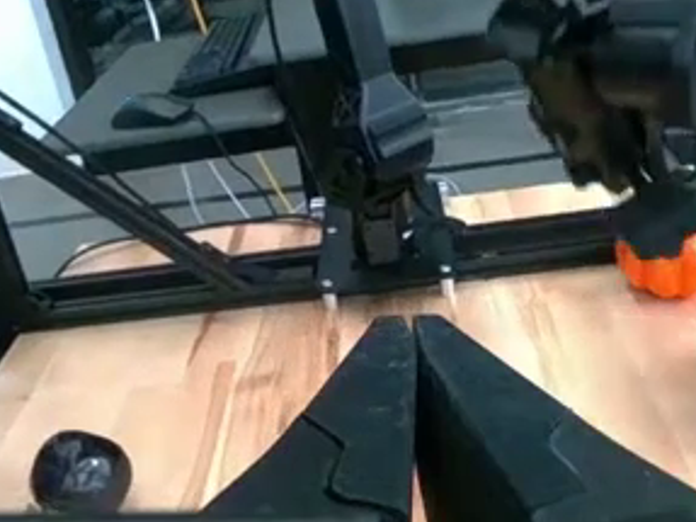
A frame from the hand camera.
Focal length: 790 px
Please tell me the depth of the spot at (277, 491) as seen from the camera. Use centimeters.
6.1 cm
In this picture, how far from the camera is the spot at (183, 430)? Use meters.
0.591 m
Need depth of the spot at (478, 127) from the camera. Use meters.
3.410 m
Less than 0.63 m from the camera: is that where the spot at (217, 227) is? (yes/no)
no
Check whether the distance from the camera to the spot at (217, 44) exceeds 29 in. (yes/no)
yes
